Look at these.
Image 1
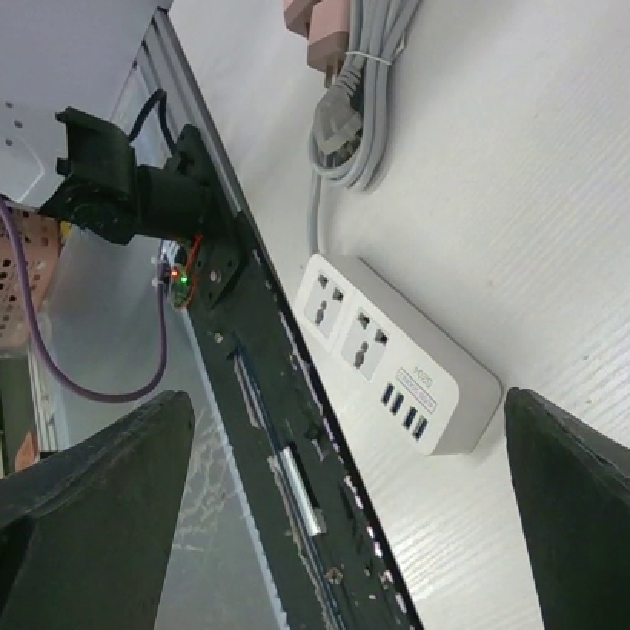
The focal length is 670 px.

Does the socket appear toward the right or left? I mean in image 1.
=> right
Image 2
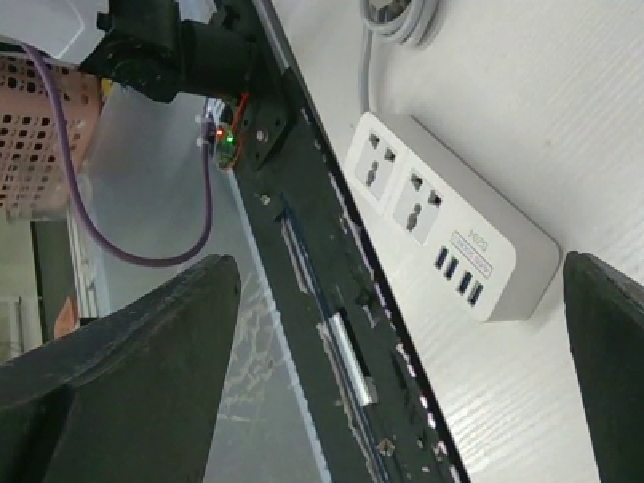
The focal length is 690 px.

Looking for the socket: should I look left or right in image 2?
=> right
